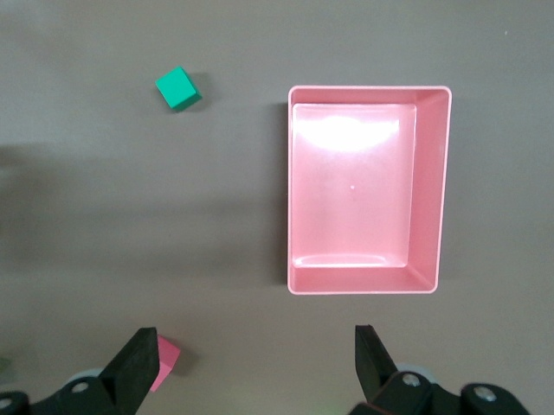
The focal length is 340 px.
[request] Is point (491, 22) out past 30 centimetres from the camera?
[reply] yep
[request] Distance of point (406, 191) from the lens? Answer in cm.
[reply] 61.2 centimetres
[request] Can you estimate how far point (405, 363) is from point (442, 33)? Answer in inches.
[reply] 24.5 inches
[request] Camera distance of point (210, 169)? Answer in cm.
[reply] 60.2 centimetres
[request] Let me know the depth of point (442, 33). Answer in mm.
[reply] 564 millimetres
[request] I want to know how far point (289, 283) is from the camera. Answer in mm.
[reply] 542 millimetres
